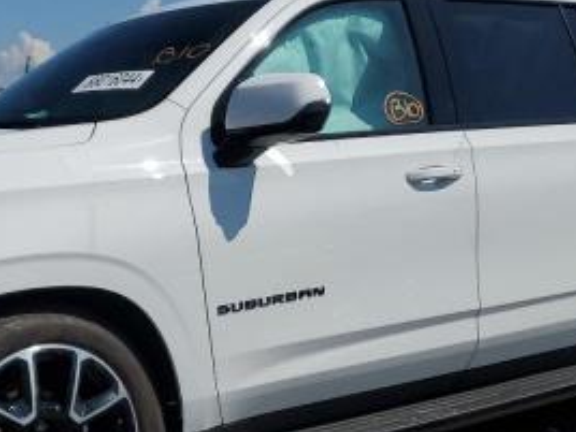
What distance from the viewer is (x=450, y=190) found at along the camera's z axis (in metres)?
4.01

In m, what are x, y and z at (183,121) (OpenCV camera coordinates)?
(-0.32, -0.29, 3.50)

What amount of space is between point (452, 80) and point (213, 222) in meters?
1.23

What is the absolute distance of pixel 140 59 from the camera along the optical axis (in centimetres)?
391

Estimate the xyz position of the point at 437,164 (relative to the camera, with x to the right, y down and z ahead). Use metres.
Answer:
(0.51, -0.17, 3.99)

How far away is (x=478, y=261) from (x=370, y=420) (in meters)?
0.70

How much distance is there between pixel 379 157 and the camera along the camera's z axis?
385 centimetres

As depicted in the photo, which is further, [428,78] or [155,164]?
[428,78]

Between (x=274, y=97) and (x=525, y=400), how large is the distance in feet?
5.42

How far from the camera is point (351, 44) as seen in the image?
4.02 meters

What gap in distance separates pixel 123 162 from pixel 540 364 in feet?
6.51

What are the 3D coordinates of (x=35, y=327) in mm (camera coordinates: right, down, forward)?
(-696, 307, 3092)

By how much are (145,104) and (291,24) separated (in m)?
0.62

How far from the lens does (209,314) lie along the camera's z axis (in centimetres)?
342

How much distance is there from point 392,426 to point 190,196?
109 cm

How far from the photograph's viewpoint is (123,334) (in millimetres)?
3371

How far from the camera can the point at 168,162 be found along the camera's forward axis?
3401mm

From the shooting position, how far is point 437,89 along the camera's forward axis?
415 cm

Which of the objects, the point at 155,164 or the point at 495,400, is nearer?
the point at 155,164

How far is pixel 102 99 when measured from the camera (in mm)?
3733
